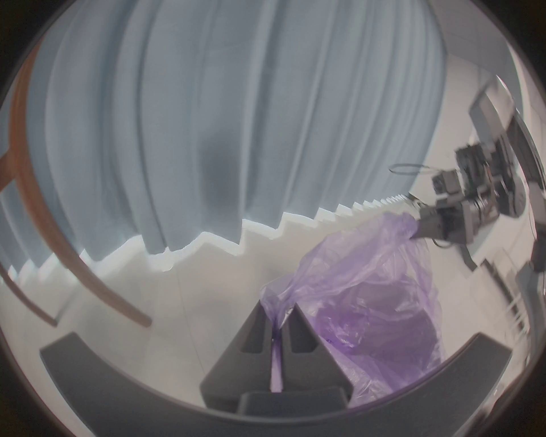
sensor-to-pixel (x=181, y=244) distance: 40.0 centimetres.
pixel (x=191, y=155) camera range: 32.7 centimetres.
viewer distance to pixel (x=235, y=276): 41.2 centimetres.
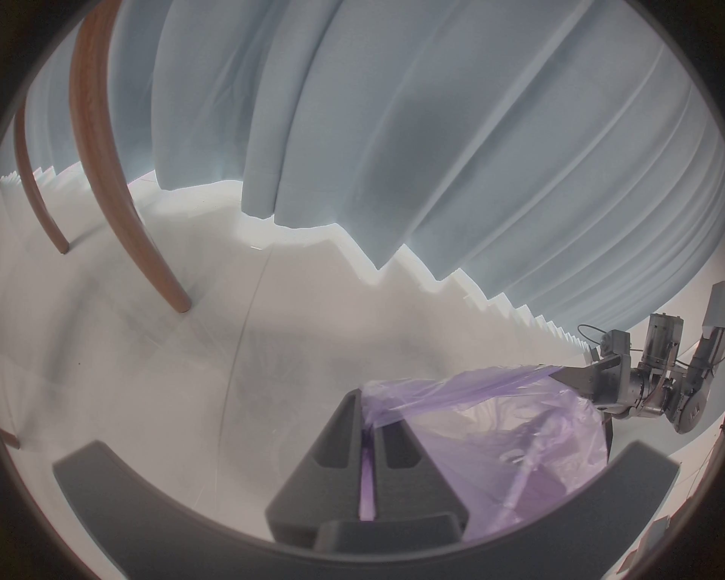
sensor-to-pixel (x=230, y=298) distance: 26.5 centimetres.
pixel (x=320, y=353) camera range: 28.7 centimetres.
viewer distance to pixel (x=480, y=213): 33.4 centimetres.
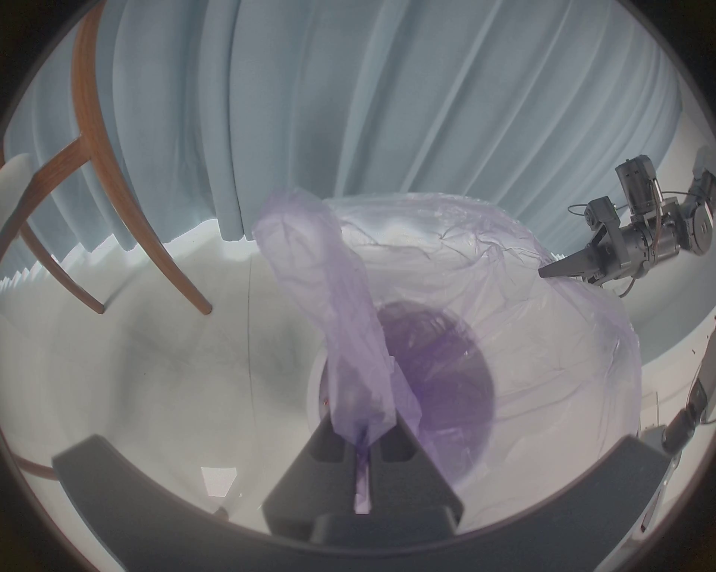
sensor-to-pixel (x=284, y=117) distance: 29.0 centimetres.
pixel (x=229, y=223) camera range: 40.0 centimetres.
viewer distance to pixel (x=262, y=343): 37.7 centimetres.
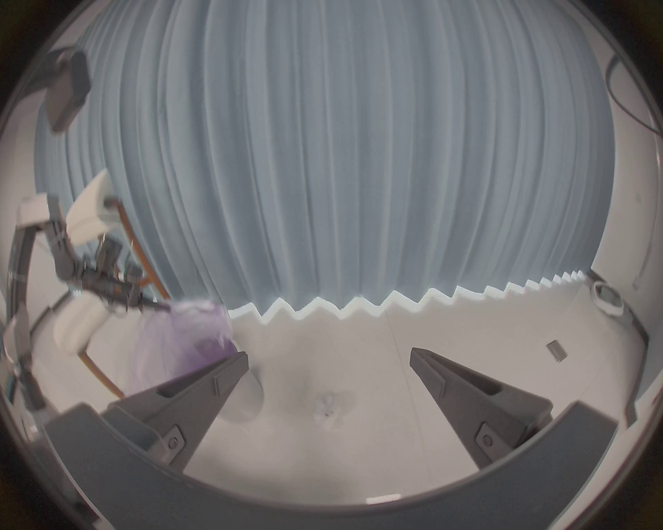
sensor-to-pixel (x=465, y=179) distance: 55.4 centimetres.
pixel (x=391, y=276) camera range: 78.5 centimetres.
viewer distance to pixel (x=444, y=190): 54.1 centimetres.
